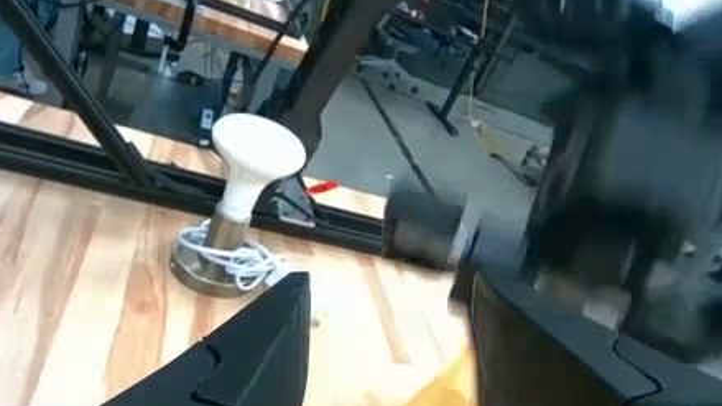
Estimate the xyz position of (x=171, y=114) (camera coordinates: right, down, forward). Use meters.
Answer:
(-0.828, -0.388, 2.339)

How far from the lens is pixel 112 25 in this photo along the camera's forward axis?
2.505 metres

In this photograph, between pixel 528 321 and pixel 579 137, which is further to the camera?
pixel 579 137

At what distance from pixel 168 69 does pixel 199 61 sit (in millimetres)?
157

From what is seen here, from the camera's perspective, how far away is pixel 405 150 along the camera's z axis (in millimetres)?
3835

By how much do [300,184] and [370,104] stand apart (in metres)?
3.813

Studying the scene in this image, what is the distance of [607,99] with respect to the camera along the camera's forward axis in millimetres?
233

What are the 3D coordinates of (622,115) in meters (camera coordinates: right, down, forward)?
(0.110, -0.037, 0.227)

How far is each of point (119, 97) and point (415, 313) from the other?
6.920ft

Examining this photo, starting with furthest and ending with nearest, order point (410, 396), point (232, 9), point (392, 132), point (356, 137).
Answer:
point (392, 132), point (356, 137), point (232, 9), point (410, 396)

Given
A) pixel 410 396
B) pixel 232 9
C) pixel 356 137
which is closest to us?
pixel 410 396

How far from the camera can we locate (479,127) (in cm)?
508.8

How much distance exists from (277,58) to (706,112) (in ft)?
4.850

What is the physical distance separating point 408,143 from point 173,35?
264.5 centimetres

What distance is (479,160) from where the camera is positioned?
4.330m

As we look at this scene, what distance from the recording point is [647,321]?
21.8 centimetres

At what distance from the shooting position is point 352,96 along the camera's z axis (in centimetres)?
447.7

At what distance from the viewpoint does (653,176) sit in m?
0.222

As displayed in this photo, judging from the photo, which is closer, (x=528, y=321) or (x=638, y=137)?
(x=528, y=321)

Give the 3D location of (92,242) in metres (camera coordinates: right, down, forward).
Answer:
(-0.277, 0.041, 0.549)

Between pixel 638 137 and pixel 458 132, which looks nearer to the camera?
pixel 638 137

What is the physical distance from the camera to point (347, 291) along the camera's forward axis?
0.660 metres

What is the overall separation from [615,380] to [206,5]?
164.2 cm
